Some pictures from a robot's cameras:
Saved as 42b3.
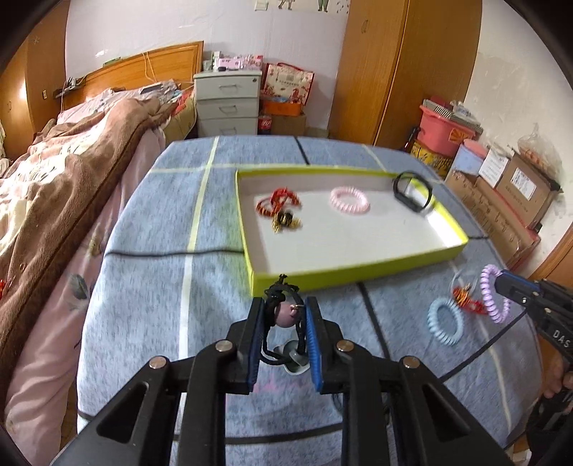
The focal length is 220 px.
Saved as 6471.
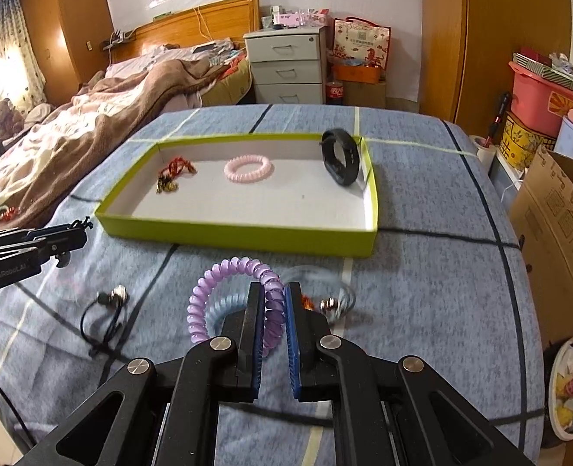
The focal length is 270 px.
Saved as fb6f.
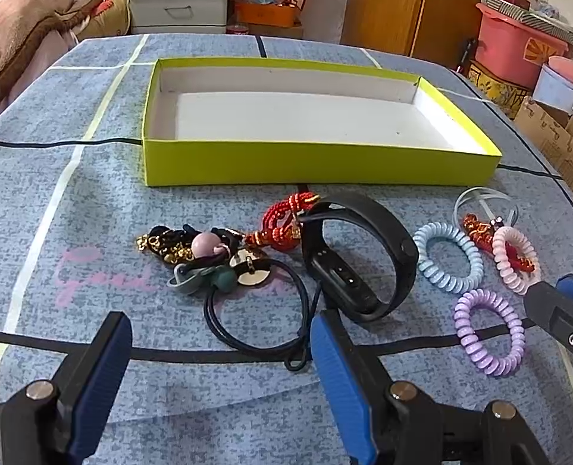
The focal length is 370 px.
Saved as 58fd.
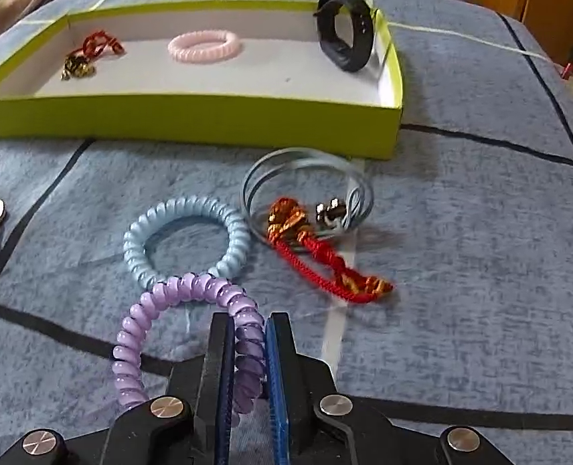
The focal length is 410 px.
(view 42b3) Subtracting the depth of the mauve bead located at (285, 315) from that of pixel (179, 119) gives 31.3 inches.
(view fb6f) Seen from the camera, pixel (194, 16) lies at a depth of 47.6 inches.
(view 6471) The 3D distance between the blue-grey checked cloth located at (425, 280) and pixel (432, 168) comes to 6.5 inches.
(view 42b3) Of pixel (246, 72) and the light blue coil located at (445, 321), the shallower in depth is the light blue coil located at (445, 321).
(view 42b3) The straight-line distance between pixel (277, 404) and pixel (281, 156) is 13.4 inches.
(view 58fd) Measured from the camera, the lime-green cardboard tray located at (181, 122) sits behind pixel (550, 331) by 2.3 inches.
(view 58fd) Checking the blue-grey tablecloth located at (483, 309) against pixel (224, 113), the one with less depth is the blue-grey tablecloth located at (483, 309).
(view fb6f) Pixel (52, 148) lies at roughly 8.9 inches from the camera.
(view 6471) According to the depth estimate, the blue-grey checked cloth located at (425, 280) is 7.4 inches from the camera.
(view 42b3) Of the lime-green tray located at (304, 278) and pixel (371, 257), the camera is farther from pixel (371, 257).
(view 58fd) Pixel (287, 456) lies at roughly 2.6 inches from the camera.
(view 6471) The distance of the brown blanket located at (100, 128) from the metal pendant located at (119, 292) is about 27.7 inches.
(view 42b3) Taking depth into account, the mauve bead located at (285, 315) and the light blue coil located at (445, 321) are 7.2 inches apart.
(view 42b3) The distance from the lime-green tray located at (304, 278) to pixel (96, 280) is 16.9 inches.
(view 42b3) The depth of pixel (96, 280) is 12.7 inches.
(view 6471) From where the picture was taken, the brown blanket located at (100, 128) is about 24.6 inches away.
